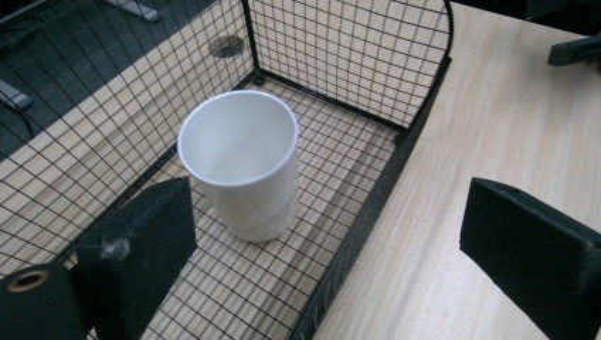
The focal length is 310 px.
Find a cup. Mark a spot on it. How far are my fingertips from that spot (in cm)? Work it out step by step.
Where the fingertips would meet: pixel (328, 187), depth ≈ 11.2 cm
Cup: pixel (238, 132), depth ≈ 23.4 cm
Ahead = object depth - fingertip depth = 23.4 - 11.2 = 12.2 cm
Right of the fingertips ≈ -5.7 cm
Down from the fingertips ≈ -3.5 cm
Distance = sqrt(ahead^2 + right^2 + down^2) = sqrt(12.2^2 + (-5.7)^2 + (-3.5)^2) = 13.9 cm
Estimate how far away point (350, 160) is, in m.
0.302
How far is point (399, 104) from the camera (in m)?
0.343
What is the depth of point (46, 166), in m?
0.309
